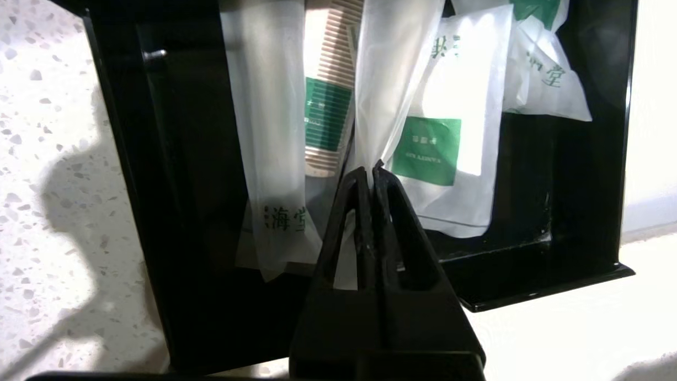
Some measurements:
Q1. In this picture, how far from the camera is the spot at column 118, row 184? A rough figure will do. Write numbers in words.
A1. Seventeen centimetres.

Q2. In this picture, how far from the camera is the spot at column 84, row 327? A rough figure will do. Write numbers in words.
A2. Seventeen centimetres.

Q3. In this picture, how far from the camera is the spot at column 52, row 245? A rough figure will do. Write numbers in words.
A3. Sixteen centimetres.

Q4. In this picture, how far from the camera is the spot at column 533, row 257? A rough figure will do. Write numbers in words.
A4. Nineteen centimetres.

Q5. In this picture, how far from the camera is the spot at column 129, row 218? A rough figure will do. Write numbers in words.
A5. Seventeen centimetres.

